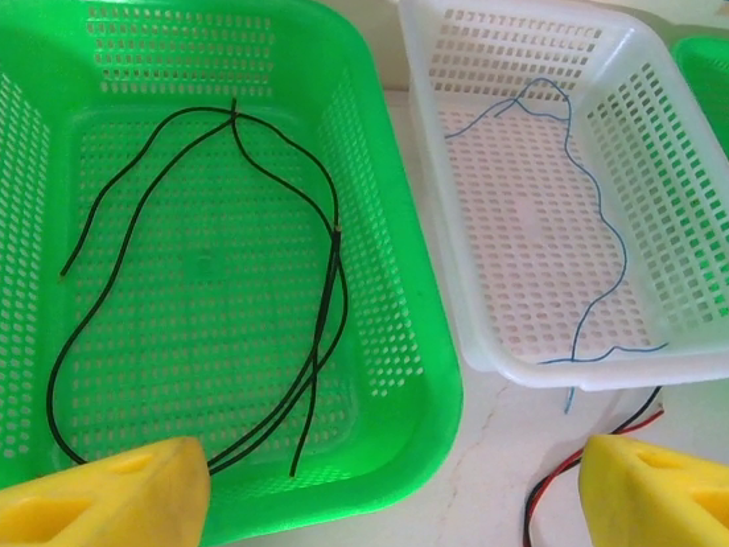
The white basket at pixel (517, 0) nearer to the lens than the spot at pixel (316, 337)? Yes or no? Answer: No.
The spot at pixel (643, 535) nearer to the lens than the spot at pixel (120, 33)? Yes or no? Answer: Yes.
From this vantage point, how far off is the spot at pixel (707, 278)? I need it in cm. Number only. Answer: 41.5
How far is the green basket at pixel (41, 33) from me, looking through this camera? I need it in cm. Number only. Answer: 36.4
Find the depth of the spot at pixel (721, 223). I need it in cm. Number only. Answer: 40.6
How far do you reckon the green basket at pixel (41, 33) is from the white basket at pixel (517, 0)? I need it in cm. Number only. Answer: 37.8
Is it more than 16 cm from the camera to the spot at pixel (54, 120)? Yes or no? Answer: Yes.
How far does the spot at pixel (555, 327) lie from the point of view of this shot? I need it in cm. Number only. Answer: 42.6
